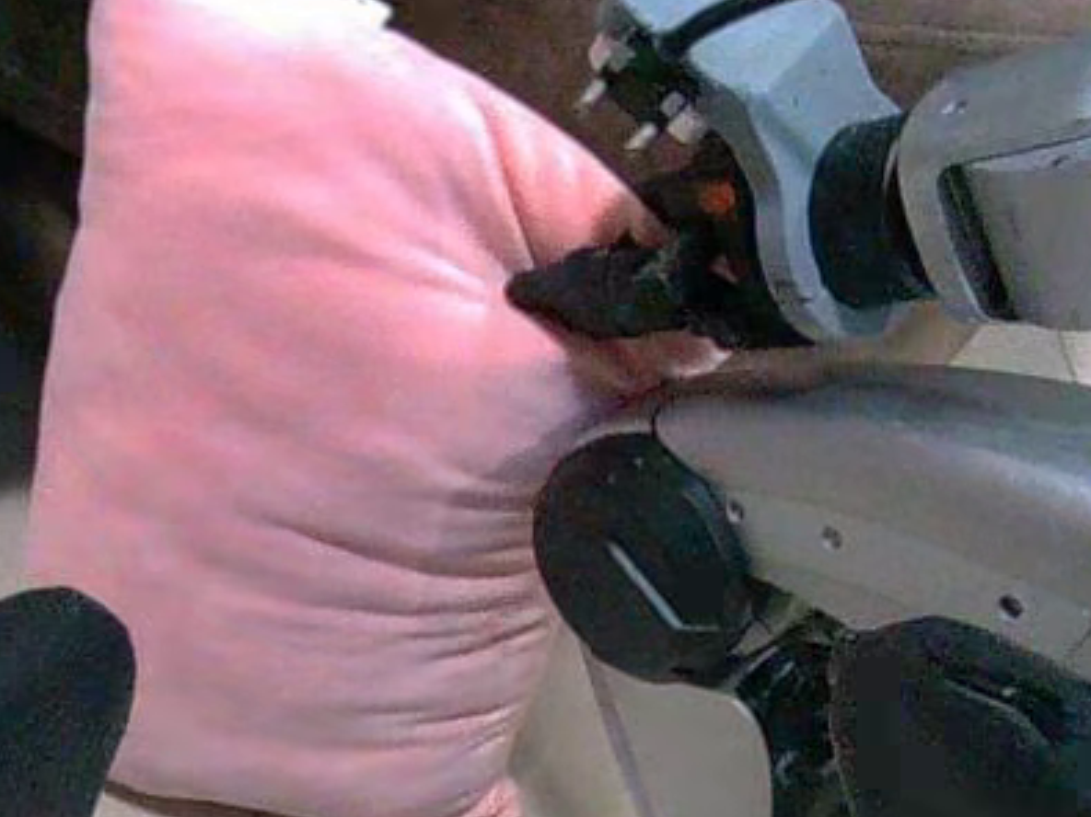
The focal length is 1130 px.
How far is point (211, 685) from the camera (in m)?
0.524
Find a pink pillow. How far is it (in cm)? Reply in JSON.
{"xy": [305, 429], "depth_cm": 42.2}
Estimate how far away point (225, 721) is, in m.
0.545
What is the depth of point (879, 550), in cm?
31.7
